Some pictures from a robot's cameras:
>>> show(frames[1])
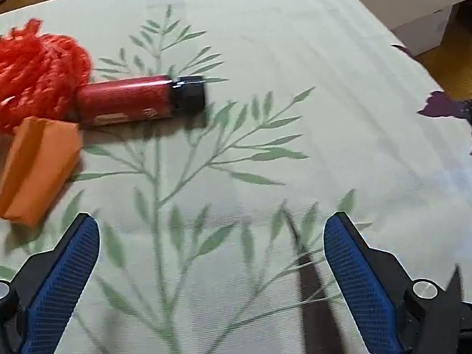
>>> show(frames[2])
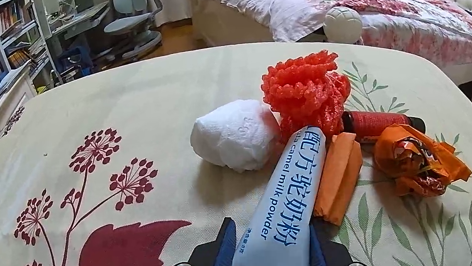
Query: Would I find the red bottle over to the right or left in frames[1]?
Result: left
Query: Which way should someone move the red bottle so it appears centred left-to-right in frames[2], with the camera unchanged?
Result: left
